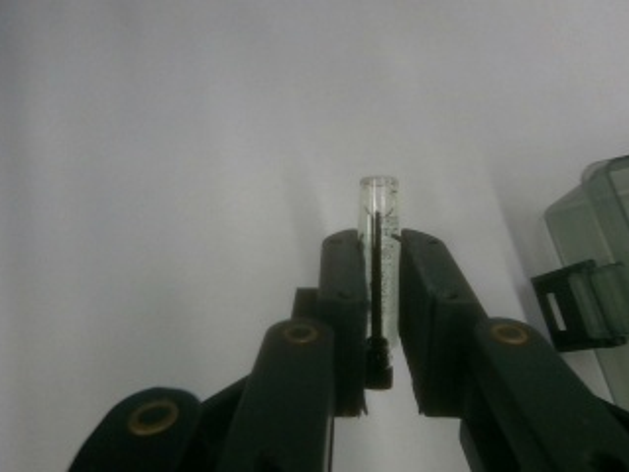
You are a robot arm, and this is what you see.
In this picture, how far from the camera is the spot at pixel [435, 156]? 16.5 cm.
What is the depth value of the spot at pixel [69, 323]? 15.1 cm.
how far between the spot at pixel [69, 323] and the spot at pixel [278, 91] 11.5 cm.
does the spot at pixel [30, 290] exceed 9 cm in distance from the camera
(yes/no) Yes.
